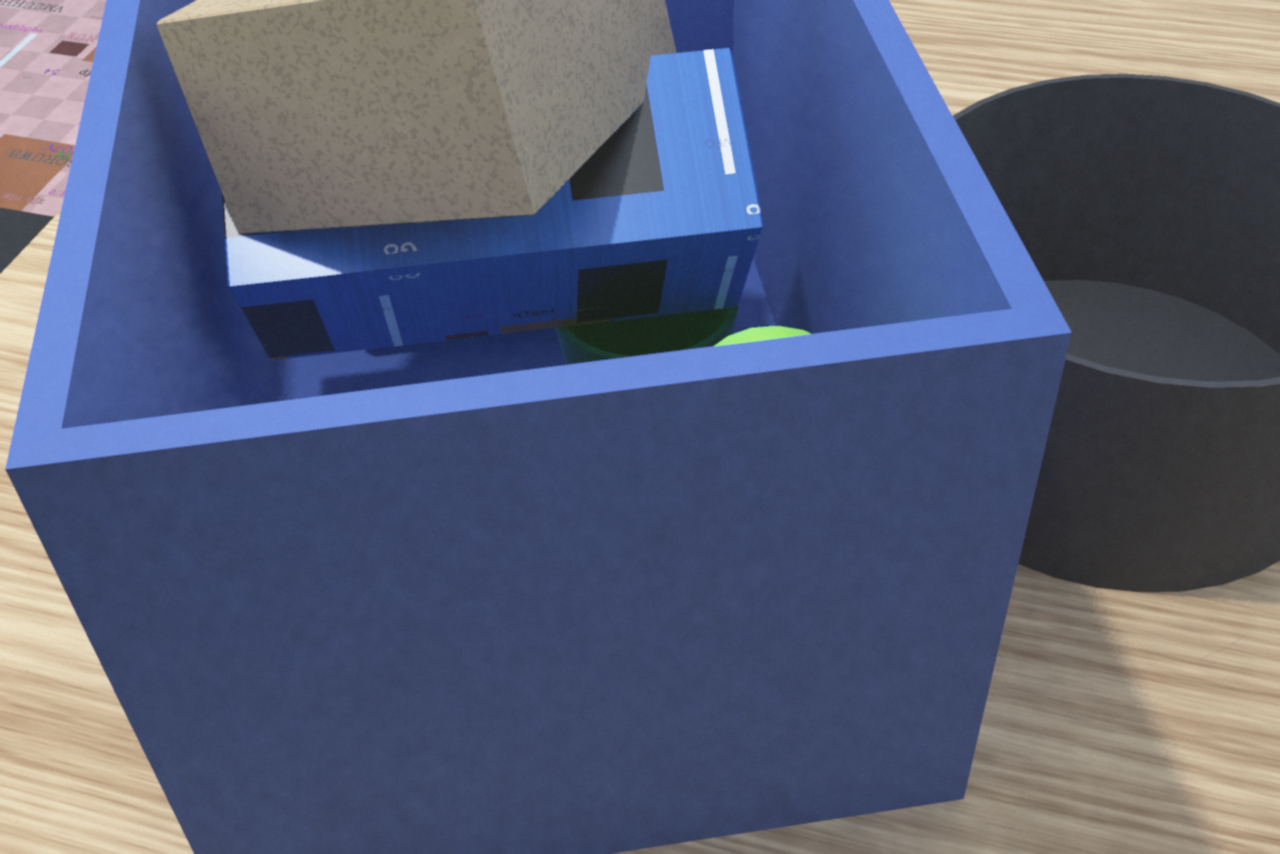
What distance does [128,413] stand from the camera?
0.418m

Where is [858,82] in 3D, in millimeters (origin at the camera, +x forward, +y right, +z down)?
(494, 73, -116)

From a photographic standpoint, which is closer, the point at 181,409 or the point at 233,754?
the point at 233,754

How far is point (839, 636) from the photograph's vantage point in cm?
44.2

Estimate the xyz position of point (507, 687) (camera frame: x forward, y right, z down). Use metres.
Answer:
(0.435, -0.039, 0.077)

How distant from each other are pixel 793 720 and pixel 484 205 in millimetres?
191

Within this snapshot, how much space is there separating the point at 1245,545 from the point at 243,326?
0.415m

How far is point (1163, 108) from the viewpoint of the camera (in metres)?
0.647

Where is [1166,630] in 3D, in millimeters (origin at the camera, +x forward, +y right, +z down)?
(571, 205, 79)

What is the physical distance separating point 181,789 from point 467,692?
9.5 centimetres

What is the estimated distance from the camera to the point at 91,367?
1.269ft

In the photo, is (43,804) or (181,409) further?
(43,804)

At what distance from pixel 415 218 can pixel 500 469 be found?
13.8cm

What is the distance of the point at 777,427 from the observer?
14.76 inches

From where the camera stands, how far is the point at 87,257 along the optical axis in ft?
1.319

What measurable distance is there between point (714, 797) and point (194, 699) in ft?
0.582

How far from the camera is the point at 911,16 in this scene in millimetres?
907

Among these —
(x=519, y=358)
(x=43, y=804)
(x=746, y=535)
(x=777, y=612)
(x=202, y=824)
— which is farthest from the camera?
(x=519, y=358)

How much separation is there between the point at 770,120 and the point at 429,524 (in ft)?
1.093

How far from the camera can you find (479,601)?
1.330 ft

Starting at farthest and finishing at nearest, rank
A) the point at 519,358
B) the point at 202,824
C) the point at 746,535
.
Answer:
the point at 519,358 → the point at 202,824 → the point at 746,535

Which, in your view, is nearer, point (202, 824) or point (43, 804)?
point (202, 824)

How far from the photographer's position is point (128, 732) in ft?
1.817
